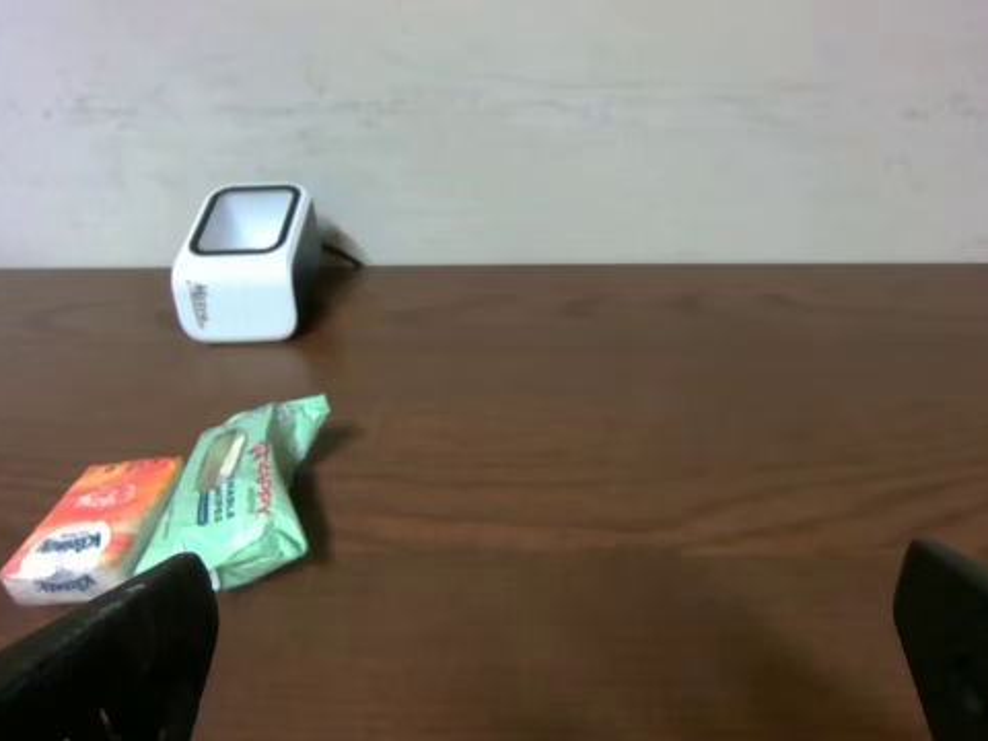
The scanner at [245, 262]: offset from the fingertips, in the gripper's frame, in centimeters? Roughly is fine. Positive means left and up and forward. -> (+21, -6, +38)
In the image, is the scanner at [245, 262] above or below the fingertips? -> Above.
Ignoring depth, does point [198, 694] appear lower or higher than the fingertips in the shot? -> Lower.
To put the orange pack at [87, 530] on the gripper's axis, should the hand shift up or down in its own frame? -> down
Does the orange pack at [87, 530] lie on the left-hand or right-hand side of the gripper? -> left
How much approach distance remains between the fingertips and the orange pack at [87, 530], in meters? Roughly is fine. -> 0.16
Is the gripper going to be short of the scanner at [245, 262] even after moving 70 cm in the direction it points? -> No.
